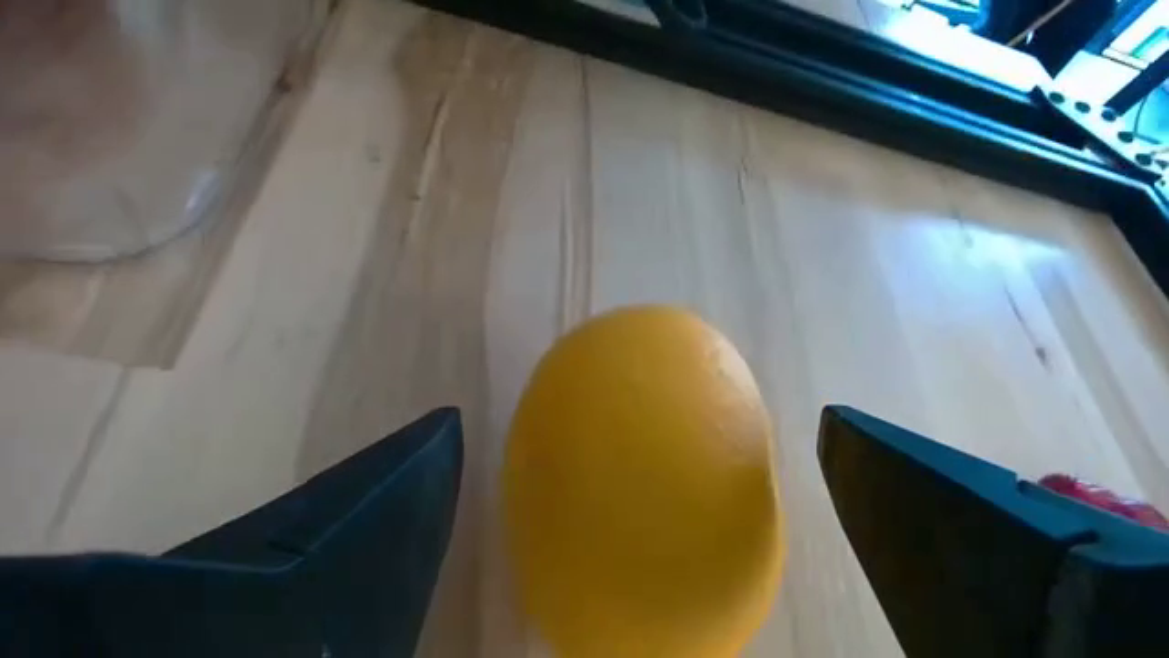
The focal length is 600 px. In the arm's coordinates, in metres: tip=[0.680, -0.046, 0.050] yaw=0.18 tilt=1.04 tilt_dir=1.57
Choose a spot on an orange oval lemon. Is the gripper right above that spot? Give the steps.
Orange oval lemon: pixel (643, 465)
Going straight down, the gripper lands at: (655, 432)
Gap right in the image ~ -0.003 m
Gap up in the image ~ -0.008 m
Image right, in the arm's axes = (cos(yaw), sin(yaw)) = (cos(0.18), sin(0.18)) = (0.984, 0.179)
Image up, in the arm's axes = (-sin(yaw), cos(yaw)) = (-0.179, 0.984)
Move = gap right * image right + gap up * image up = -0.003 * (0.984, 0.179) + (-0.008) * (-0.179, 0.984) = (-0.002, -0.008) m
Goal = tip + move = (0.680, -0.046) + (-0.002, -0.008) = (0.678, -0.054) m
Length of the move = sqrt((-0.002)**2 + (-0.008)**2) = 0.008 m
Lined up (within 0.02 m)? 0.008 < 0.02, so yes
